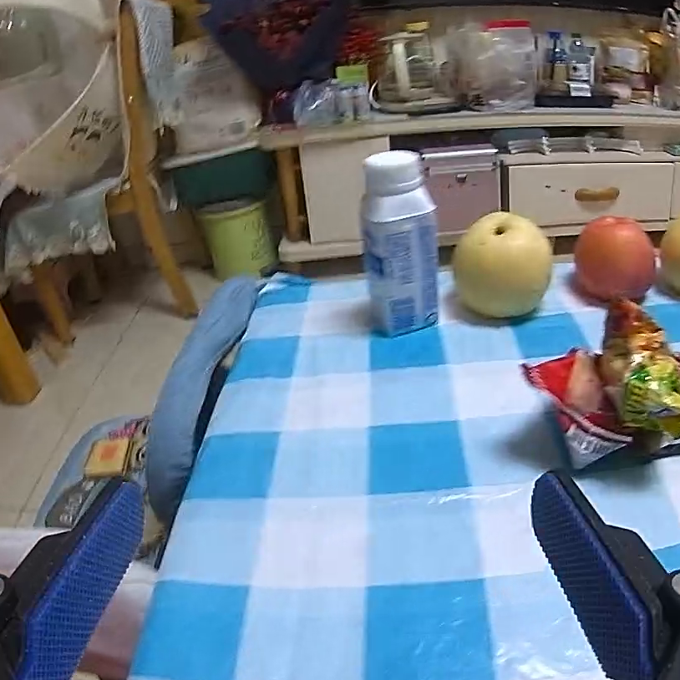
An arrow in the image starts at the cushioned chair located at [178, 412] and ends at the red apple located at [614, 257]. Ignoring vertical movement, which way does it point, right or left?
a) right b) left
a

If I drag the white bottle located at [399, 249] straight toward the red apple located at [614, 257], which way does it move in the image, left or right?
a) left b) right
b

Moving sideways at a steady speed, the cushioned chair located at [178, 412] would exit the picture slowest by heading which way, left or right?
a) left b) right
b

